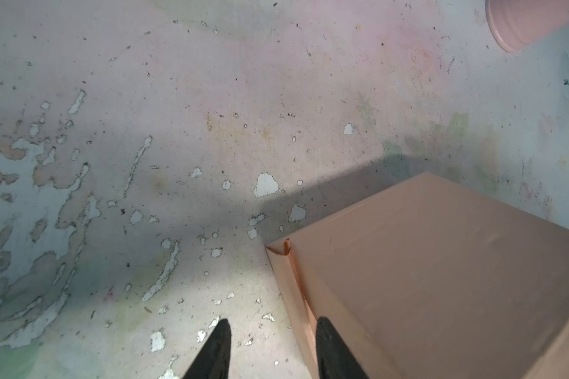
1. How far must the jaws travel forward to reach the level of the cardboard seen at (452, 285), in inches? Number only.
0.7
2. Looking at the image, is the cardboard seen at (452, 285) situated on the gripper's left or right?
right
